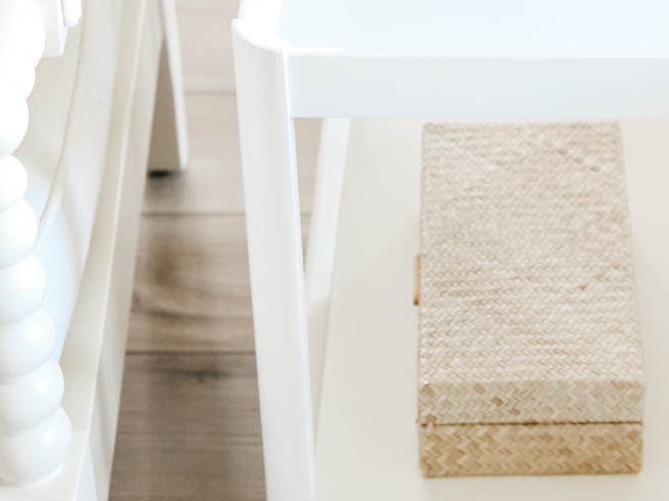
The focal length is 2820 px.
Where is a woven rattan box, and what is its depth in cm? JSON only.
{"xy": [526, 305], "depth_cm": 189.1}
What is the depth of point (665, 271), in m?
1.997
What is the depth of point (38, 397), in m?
1.586
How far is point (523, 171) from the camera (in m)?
2.033
